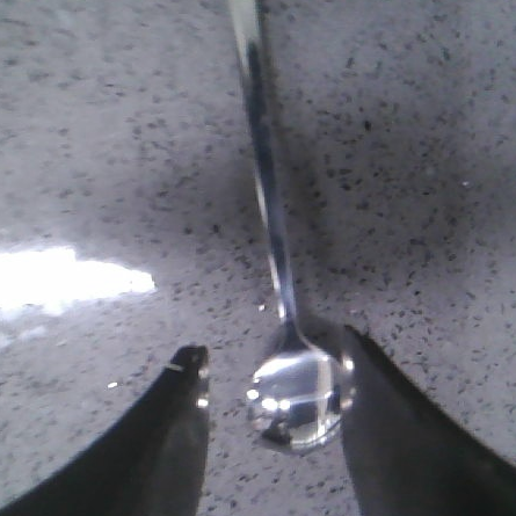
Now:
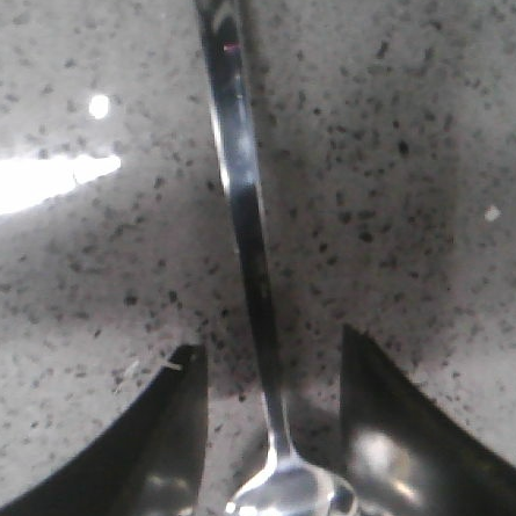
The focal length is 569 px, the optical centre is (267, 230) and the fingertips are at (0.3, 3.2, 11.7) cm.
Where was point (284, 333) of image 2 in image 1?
[291, 259]
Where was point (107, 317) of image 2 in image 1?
[172, 243]
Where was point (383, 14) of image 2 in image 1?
[349, 40]
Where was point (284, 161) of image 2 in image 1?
[289, 134]
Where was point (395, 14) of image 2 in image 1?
[357, 40]
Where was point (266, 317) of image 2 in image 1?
[278, 250]
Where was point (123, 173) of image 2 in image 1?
[186, 142]
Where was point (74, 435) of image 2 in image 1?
[145, 333]
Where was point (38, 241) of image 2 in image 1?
[130, 187]
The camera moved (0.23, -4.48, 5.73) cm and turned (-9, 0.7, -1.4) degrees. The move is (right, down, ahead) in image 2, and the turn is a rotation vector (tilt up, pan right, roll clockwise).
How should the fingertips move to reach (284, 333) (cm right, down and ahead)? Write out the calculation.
Match in image 1: (291, 259)
Lens distortion: small
With the camera's turn undone = (291, 259) rotated by (9, -0.7, 1.4) degrees = (284, 170)
Shift in y = 170 - 333 = -163 px
Pixels from centre = 170 - 230 = -60 px
Depth = (focal length * move down - pixels from centre * move ahead) / shift = (569 * (-4.48) - (-60) * 5.73) / (-163) = (-2549.12 - (-343.8)) / (-163) = -2205.32 / (-163) = 13.5 cm
Right of the camera = (x - centre x) * depth / focal length = (284 - 267) * 13.5 / 569 = 0.4 cm
Down from the camera = (y - centre y) * depth / focal length = (333 - 230) * 13.5 / 569 = 2.4 cm
From the fingertips = (right, down, depth) - fingertips = (0.4, 2.4, 13.5) - (0.3, 3.2, 11.7) = (0.1, -0.8, 1.8) cm
Is that point where the fingertips would close? no
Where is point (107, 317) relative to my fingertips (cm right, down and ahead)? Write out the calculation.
Match in image 1: (172, 243)
Lens distortion: small
With the camera's turn undone = (172, 243) rotated by (9, -0.7, 1.4) degrees = (165, 151)
Shift in y = 151 - 317 = -166 px
Pixels from centre = 151 - 230 = -79 px
Depth = (focal length * move down - pixels from centre * move ahead) / shift = (569 * (-4.48) - (-79) * 5.73) / (-166) = (-2549.12 - (-452.67)) / (-166) = -2096.45 / (-166) = 12.6 cm
Right of the camera = (x - centre x) * depth / focal length = (107 - 267) * 12.6 / 569 = -3.5 cm
Down from the camera = (y - centre y) * depth / focal length = (317 - 230) * 12.6 / 569 = 1.9 cm
From the fingertips = (right, down, depth) - fingertips = (-3.5, 1.9, 12.6) - (0.3, 3.2, 11.7) = (-3.8, -1.3, 0.9) cm
Is that point where the fingertips would close? maybe
